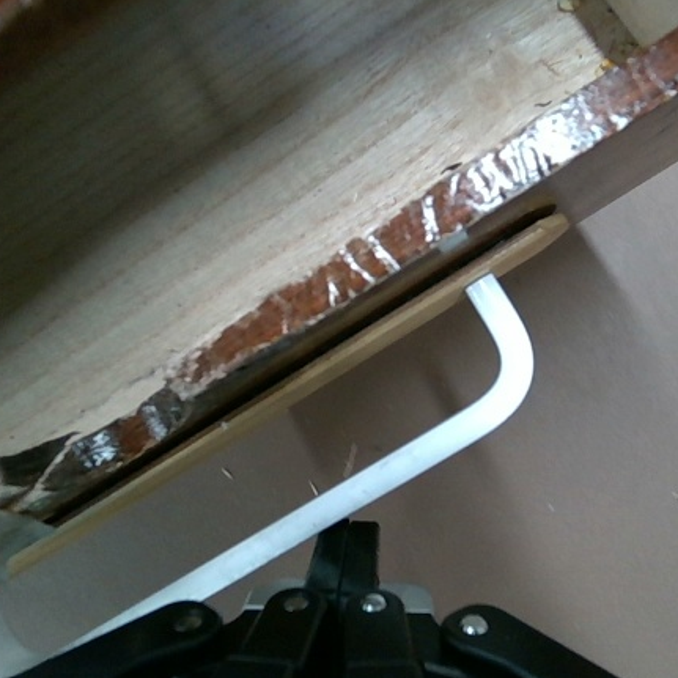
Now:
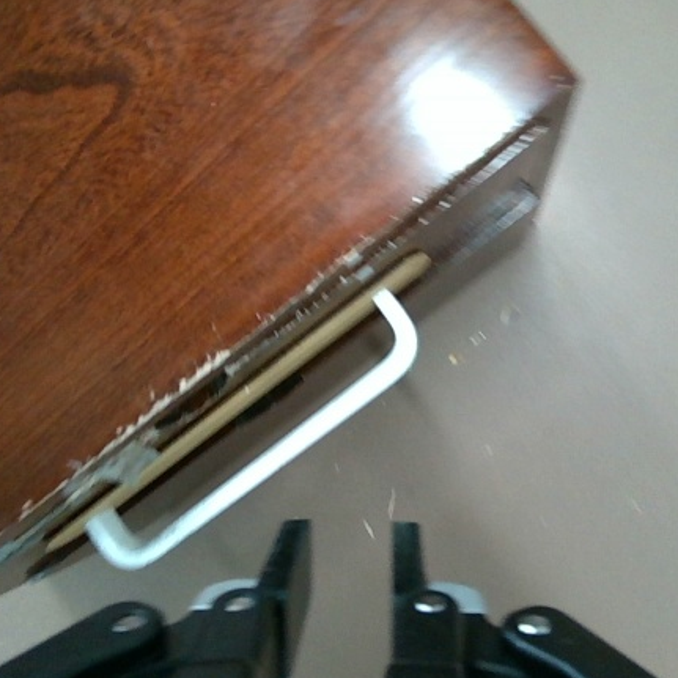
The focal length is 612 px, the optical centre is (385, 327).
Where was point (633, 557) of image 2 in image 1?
[667, 568]
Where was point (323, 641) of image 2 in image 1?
hidden
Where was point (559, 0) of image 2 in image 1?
out of view
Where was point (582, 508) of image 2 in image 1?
[603, 493]
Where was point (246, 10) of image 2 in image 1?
out of view
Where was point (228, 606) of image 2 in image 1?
on the gripper
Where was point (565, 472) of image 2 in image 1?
[585, 441]
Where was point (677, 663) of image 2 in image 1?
out of view
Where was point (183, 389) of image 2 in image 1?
out of view
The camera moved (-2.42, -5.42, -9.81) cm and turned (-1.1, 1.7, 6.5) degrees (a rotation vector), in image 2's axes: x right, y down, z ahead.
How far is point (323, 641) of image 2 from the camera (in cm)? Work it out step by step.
Same point in image 1: hidden, so can't triangulate
Depth by eye ~ 40.1 cm
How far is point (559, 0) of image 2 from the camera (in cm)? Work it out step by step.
Same point in image 1: out of view, so can't triangulate
Depth by eye ~ 39.3 cm
